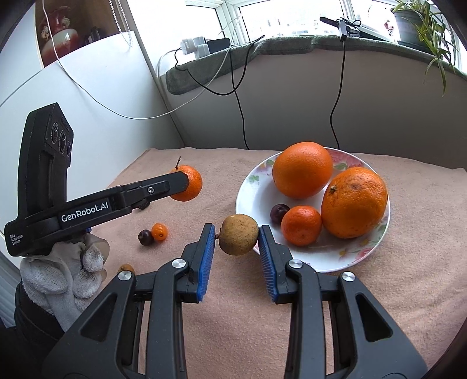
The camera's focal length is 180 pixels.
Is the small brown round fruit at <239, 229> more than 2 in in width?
nope
